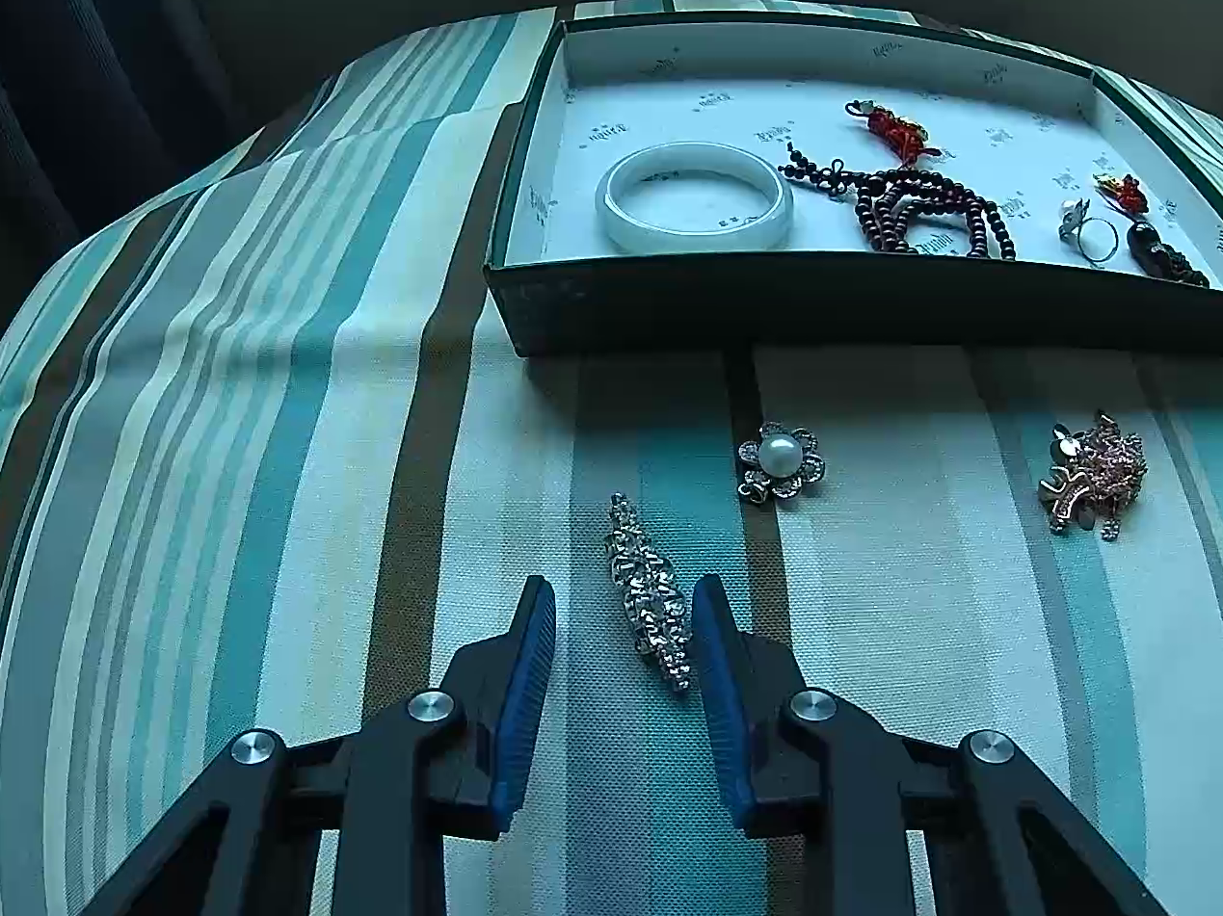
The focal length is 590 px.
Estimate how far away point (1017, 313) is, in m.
0.142
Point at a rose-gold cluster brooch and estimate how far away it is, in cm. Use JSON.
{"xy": [1094, 475], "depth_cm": 12.7}
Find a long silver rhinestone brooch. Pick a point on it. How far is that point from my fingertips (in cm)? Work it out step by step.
Where the fingertips would meet: at (624, 605), depth ≈ 13.1 cm
Long silver rhinestone brooch: at (651, 589), depth ≈ 12.3 cm
Forward = object depth − fingertip depth = 12.3 − 13.1 = -0.8 cm
Right of the fingertips ≈ 0.6 cm
Down from the fingertips ≈ -0.5 cm
Total distance = √(forward² + right² + down²) = √((-0.8)² + 0.6² + (-0.5)²) = 1.1 cm
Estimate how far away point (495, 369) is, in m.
0.167
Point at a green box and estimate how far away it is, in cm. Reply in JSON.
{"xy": [866, 313], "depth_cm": 14.7}
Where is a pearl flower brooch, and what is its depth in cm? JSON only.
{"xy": [781, 464], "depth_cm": 13.7}
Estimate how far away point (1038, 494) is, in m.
0.131
